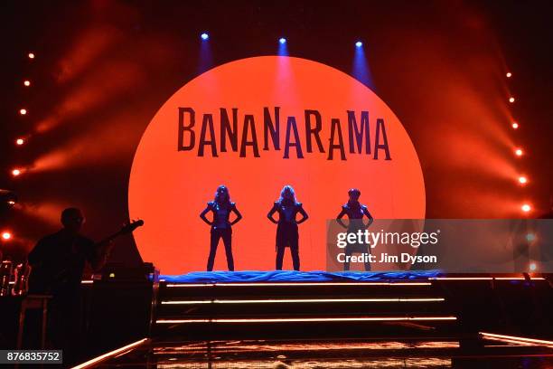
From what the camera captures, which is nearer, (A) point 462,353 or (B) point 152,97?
(A) point 462,353

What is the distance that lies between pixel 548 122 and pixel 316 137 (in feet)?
14.1

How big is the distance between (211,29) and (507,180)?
6.02 m

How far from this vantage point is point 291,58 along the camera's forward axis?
8766 mm

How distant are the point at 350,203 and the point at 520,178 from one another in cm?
351

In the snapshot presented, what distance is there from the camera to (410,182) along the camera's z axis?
8.55 m

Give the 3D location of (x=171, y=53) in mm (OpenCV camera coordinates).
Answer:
(-1835, -2277, 8461)

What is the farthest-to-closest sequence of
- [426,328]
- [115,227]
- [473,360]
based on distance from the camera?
[115,227], [426,328], [473,360]

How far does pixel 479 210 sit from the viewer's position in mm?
8805

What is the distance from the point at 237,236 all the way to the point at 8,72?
4.51 m

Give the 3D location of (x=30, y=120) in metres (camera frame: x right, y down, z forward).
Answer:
(-3.96, -1.02, 7.80)

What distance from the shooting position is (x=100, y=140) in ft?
26.5

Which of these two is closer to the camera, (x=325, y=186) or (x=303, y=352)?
(x=303, y=352)

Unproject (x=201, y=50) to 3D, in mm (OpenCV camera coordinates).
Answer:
(-1333, -2370, 8570)

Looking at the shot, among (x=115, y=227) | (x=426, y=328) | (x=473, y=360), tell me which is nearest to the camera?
(x=473, y=360)

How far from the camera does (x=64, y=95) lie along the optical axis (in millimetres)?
8016

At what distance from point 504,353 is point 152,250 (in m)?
5.44

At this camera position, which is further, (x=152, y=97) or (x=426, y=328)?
(x=152, y=97)

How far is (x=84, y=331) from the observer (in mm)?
4629

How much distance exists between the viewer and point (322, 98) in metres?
8.60

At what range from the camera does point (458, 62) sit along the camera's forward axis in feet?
30.2

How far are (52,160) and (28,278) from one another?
15.3 ft

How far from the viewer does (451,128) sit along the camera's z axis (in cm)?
893
